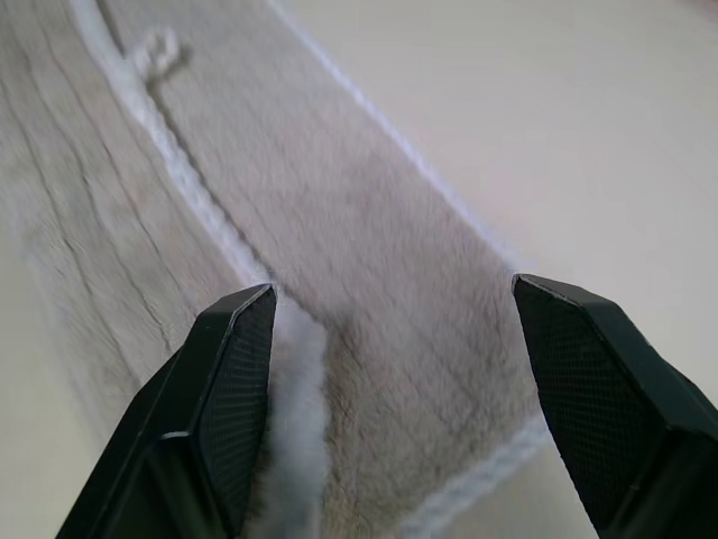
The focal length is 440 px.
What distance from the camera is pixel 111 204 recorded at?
0.489ft

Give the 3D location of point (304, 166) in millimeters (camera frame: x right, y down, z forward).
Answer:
(-19, -39, 170)

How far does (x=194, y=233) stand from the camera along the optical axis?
145mm

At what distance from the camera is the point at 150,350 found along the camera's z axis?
0.12 metres

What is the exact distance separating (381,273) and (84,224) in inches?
3.87

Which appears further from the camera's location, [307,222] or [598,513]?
[307,222]

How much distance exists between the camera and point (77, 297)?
129 millimetres

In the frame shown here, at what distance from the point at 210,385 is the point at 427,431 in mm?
69

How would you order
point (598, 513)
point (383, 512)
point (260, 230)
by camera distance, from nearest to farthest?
point (598, 513)
point (383, 512)
point (260, 230)

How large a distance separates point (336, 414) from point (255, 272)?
5.2 cm

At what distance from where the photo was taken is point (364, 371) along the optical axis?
0.395 feet

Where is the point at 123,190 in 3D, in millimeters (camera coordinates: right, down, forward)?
(-80, -27, 153)

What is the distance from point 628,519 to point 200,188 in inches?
5.81

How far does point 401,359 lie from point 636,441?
0.07m

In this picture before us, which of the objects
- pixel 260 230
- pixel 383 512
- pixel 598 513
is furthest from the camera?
pixel 260 230

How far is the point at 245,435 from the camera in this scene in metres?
0.07

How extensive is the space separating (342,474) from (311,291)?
0.174 ft

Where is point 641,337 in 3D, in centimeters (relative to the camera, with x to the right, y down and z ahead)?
(4.4, 1.1, 6.8)

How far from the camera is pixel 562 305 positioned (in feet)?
0.26

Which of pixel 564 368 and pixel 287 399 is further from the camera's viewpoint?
pixel 287 399

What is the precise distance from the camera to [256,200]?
0.16m

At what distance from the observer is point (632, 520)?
0.205ft

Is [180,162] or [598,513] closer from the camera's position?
[598,513]
